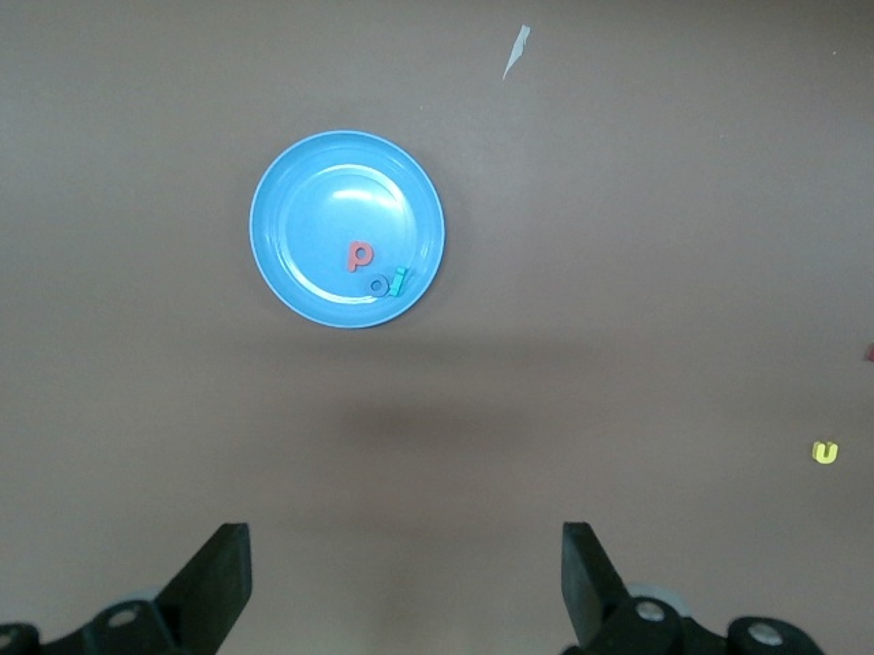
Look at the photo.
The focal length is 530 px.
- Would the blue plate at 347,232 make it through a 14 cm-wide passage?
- no
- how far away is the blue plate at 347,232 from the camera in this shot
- The blue plate at 347,232 sits about 55.5 cm away.
